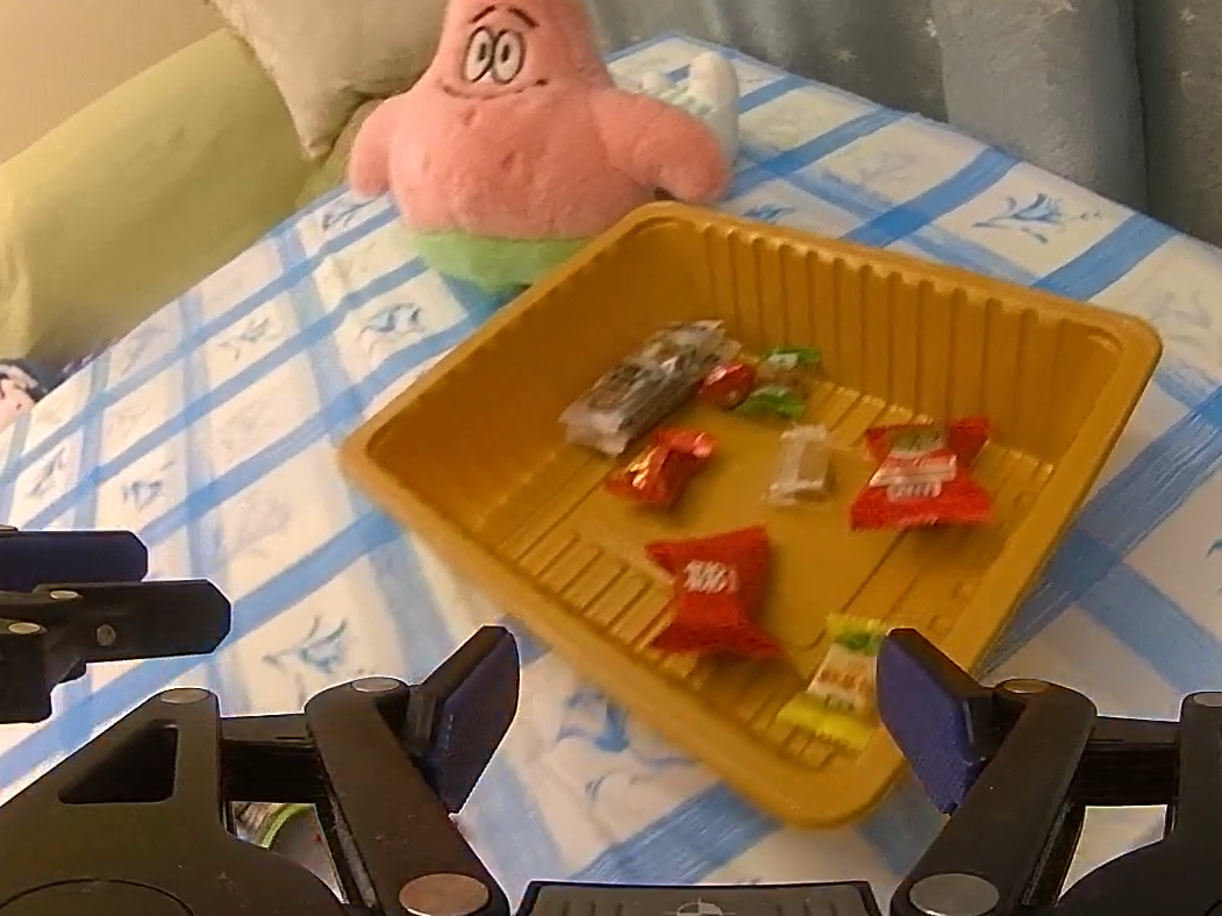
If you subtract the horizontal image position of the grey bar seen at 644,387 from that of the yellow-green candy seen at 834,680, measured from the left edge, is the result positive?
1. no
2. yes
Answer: 2.
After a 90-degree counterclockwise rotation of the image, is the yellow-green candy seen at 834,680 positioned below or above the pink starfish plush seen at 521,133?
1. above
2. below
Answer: 1.
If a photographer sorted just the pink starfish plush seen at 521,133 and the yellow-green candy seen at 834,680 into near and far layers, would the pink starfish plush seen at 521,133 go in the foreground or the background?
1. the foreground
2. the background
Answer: 2.
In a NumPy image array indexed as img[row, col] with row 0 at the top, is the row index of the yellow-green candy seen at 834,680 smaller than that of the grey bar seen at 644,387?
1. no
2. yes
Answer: 1.
